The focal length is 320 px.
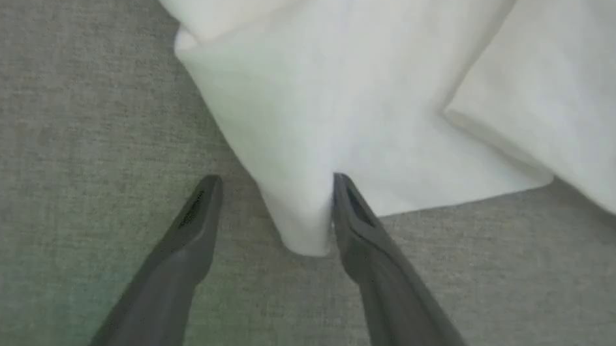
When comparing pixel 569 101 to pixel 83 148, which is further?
pixel 569 101

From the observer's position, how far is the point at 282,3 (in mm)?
93

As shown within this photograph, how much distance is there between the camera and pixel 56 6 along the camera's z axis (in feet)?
0.299

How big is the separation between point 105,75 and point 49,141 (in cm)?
2.7

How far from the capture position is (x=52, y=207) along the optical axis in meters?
0.086

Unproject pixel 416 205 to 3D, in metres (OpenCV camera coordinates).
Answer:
(0.034, 0.010, 0.108)

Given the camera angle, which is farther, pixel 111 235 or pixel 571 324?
pixel 571 324

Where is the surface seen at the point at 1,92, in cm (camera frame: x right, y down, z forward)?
(-9.6, -2.5, 8.6)

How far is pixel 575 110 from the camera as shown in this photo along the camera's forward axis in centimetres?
11.2

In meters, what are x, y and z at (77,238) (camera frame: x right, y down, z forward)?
(-0.069, 0.020, 0.087)

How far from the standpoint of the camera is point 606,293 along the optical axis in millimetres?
124

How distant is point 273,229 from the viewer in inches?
3.94

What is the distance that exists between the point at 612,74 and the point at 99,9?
0.565 feet

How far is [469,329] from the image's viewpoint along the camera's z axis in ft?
0.366

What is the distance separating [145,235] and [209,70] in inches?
2.10

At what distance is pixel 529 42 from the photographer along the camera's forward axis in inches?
4.27

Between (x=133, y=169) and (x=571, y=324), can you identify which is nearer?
(x=133, y=169)

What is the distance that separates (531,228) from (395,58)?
0.243ft

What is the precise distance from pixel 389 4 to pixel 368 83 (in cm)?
2.7

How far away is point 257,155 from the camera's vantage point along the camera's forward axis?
0.312 feet

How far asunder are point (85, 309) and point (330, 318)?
0.242 feet
